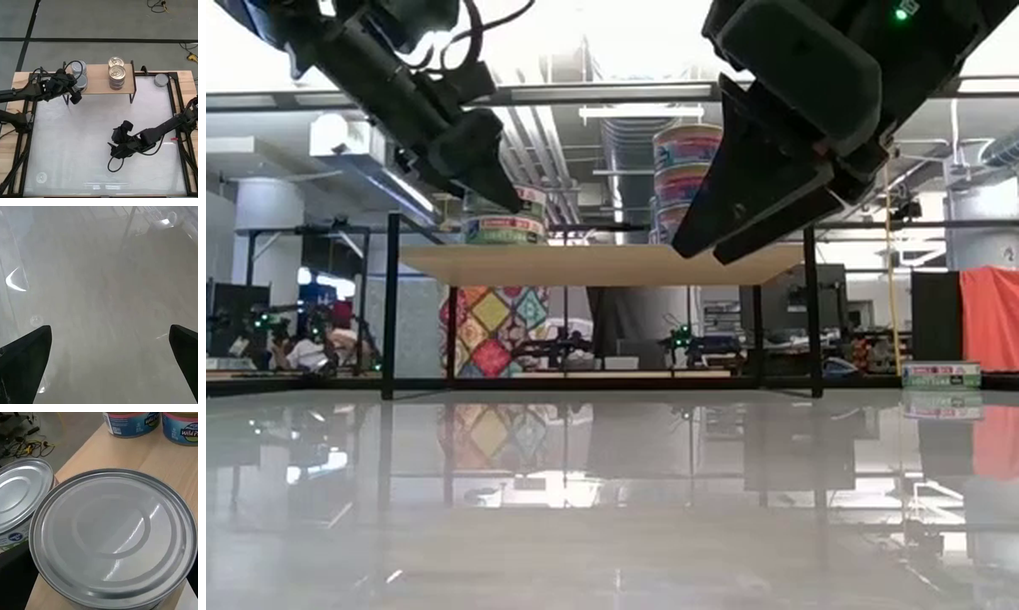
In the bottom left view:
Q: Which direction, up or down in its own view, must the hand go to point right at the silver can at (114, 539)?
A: up
